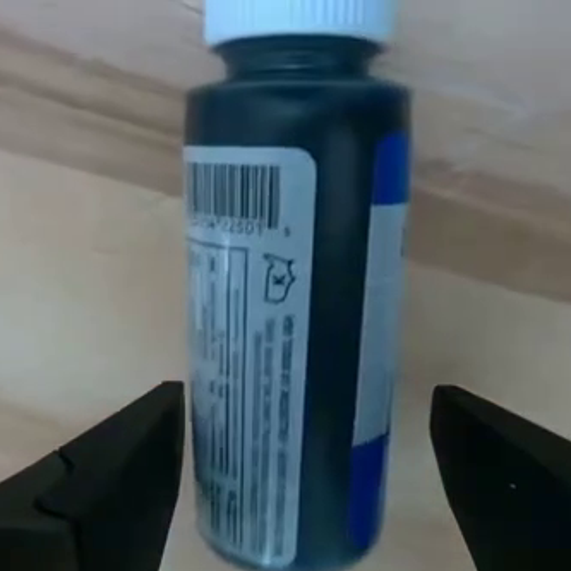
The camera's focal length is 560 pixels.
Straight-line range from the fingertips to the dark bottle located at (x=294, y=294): 3.6 centimetres.
